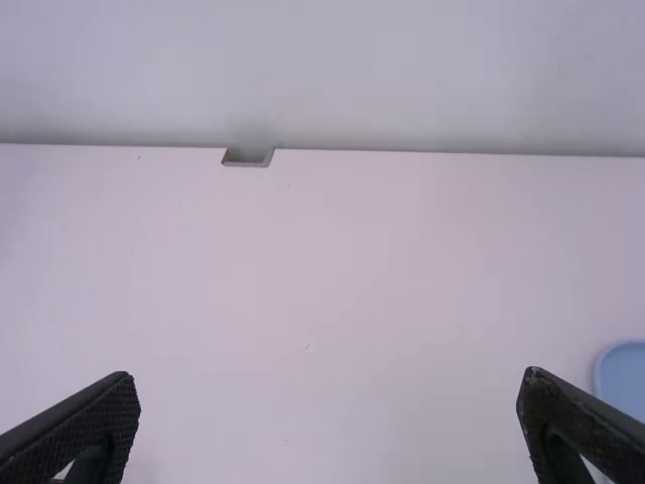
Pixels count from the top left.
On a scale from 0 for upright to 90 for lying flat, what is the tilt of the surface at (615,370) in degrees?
88
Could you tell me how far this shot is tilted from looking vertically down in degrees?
35
